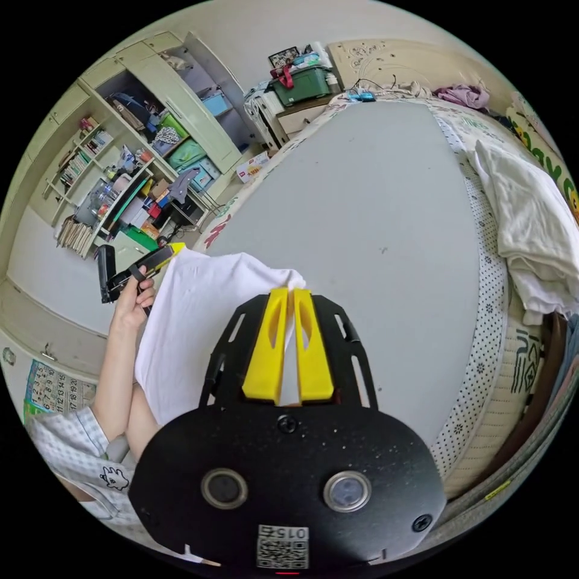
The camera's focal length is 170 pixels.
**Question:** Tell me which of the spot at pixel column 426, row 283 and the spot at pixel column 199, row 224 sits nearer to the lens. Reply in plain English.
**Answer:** The spot at pixel column 426, row 283.

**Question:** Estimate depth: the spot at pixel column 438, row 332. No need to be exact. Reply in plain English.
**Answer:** Somewhere near 5 inches.

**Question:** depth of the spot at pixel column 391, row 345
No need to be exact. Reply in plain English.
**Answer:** 5 inches from the camera.

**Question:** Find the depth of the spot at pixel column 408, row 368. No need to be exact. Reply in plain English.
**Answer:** Roughly 5 inches from the viewpoint.

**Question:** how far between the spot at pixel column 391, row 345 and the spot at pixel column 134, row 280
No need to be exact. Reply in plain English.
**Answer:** I get 16 inches.

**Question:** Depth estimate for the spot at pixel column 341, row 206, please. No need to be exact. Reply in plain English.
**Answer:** About 10 inches from the camera.

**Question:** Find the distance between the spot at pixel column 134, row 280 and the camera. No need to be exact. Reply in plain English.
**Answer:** It's about 10 inches away.

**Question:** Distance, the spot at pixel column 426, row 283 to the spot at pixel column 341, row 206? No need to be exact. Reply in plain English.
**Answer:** Looks like 7 inches.

